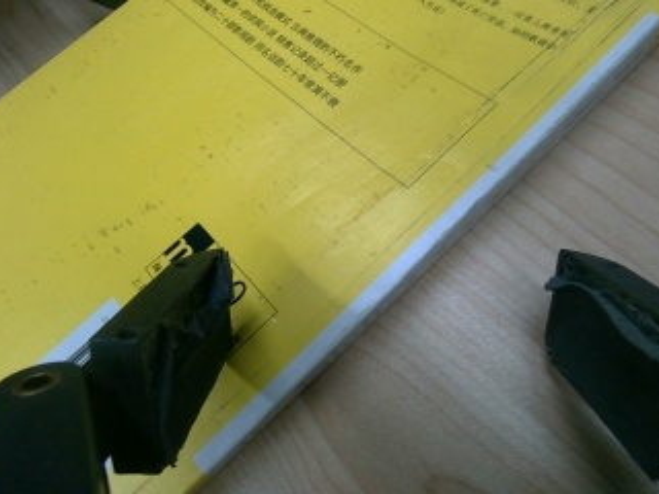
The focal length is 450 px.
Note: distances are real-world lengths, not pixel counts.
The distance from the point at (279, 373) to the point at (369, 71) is 8.9 cm.
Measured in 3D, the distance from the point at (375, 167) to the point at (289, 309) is 4.3 cm.
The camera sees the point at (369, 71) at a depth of 13.1 cm.
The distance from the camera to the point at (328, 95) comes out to 13.0 cm.
